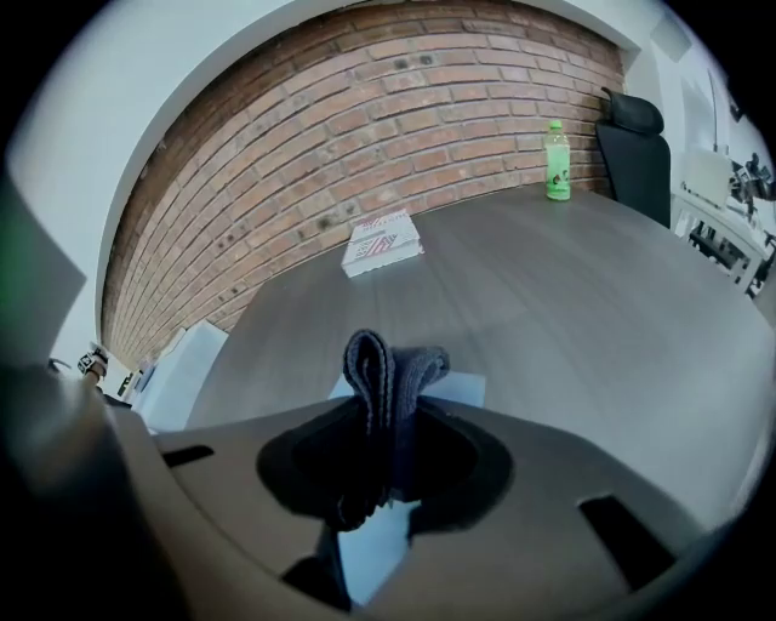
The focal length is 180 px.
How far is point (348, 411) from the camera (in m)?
0.08
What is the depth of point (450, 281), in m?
0.27
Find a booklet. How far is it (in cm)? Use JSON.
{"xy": [382, 240], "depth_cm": 38.4}
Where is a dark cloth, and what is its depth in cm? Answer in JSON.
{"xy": [391, 364], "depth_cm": 9.6}
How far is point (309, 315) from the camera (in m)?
0.34
